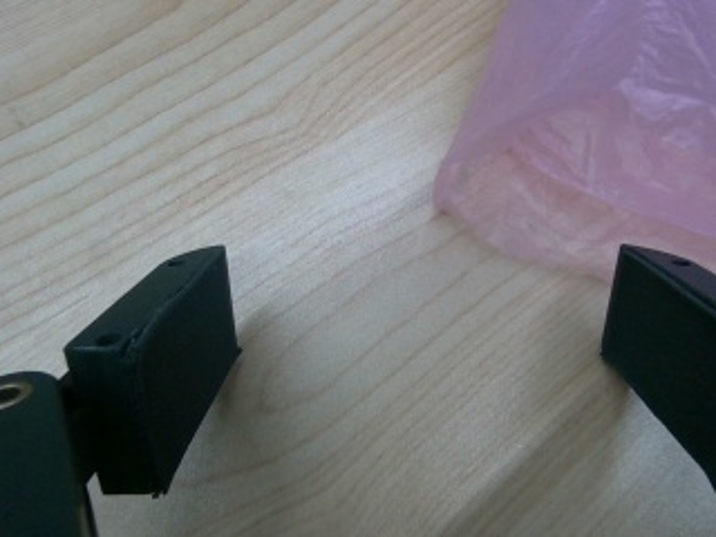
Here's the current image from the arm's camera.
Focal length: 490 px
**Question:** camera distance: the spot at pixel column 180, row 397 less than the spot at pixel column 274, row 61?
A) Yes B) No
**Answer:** A)

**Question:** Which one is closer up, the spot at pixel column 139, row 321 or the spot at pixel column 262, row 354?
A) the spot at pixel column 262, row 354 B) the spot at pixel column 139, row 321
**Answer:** B)

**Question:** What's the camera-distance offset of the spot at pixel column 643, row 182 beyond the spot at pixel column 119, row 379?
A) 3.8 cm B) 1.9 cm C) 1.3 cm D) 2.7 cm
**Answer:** A)

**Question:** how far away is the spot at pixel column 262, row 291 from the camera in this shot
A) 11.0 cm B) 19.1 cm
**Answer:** A)

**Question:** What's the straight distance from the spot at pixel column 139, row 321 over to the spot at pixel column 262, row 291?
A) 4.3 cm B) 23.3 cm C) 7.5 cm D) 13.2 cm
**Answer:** A)

